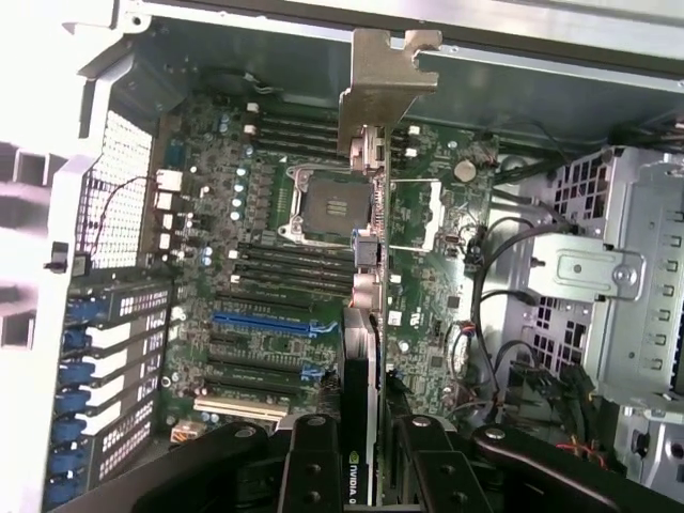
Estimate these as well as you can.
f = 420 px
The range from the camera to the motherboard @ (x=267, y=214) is 15.4 inches.
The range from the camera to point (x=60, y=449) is 11.0 inches.
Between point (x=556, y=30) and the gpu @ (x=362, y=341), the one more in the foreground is the gpu @ (x=362, y=341).
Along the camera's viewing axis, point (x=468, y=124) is 15.2 inches out.
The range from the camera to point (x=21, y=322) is 15.0 inches.
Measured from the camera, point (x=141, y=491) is 3.0 inches away.
